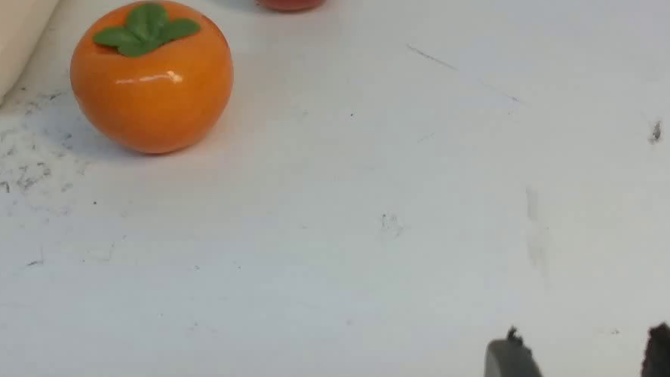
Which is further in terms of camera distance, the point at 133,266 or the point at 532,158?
the point at 532,158

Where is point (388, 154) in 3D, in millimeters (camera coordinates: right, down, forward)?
(28, -17, 358)

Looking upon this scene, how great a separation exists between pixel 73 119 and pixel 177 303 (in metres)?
0.17

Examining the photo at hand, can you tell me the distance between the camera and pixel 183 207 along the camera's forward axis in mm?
333

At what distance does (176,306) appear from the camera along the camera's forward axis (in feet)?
0.94

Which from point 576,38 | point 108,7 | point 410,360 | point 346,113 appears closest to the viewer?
point 410,360

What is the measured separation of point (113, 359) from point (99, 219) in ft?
0.28

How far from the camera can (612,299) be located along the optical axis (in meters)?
0.28

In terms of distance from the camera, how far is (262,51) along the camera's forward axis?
449 millimetres

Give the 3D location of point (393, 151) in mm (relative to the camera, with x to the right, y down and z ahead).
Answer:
(31, -19, 360)

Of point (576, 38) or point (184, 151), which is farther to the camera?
point (576, 38)

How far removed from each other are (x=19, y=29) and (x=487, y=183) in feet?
0.92

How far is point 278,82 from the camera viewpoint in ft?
1.37

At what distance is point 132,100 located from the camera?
0.33m

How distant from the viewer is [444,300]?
0.926ft

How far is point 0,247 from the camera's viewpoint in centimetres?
31.7

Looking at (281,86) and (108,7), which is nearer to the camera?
(281,86)

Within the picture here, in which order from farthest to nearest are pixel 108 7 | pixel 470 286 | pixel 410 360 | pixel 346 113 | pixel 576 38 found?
pixel 108 7 > pixel 576 38 > pixel 346 113 > pixel 470 286 > pixel 410 360

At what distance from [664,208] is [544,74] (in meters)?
0.12

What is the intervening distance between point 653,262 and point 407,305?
107 mm

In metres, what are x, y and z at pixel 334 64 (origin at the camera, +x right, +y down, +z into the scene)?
(0.000, -0.077, 0.431)

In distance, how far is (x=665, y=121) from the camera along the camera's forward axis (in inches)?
14.57

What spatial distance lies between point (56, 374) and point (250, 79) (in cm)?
22.0
